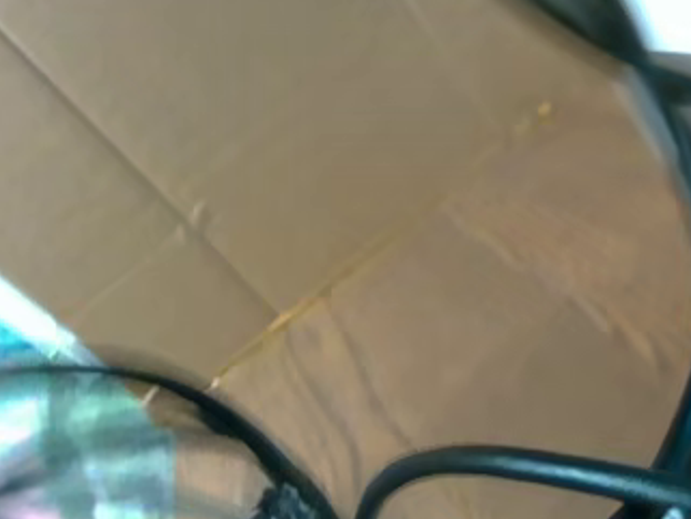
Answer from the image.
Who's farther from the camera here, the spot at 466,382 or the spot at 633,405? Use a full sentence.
For the spot at 466,382 versus the spot at 633,405, the deeper object is the spot at 466,382.
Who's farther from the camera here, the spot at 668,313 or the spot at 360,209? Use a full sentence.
For the spot at 668,313 versus the spot at 360,209, the deeper object is the spot at 360,209.
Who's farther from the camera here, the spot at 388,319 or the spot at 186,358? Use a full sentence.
For the spot at 388,319 versus the spot at 186,358, the deeper object is the spot at 186,358.
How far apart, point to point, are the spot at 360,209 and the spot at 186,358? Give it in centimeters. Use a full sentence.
The real-world distance between the spot at 360,209 and the spot at 186,358 is approximately 30.5 cm.
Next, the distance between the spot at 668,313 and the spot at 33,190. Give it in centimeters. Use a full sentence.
The 3D distance between the spot at 668,313 and the spot at 33,190 comes to 71.2 cm.
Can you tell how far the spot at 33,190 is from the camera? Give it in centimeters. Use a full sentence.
The distance from the camera to the spot at 33,190 is 87.3 cm.
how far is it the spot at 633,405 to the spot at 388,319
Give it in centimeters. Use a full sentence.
The real-world distance between the spot at 633,405 and the spot at 388,319 is approximately 36.4 cm.
